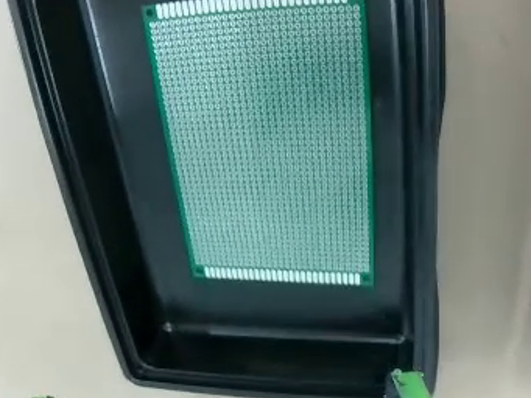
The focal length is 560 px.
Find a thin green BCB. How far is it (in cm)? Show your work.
Pixel: (267, 136)
Edges: (167, 148), (371, 135)
Span in pixels = sqrt((371 - 167)**2 + (148 - 135)**2) = 204 px
True span ~ 7.9 cm
Depth = focal length * true span / span in pixels = 560 * 7.9 / 204 = 21.7 cm
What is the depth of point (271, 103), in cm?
19.9
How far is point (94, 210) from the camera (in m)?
0.21
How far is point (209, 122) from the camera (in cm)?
20.8
